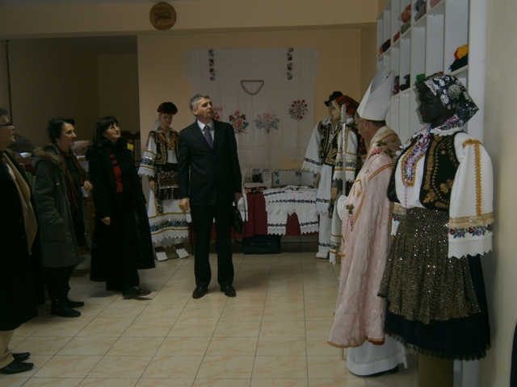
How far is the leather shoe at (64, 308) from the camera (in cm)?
440.7
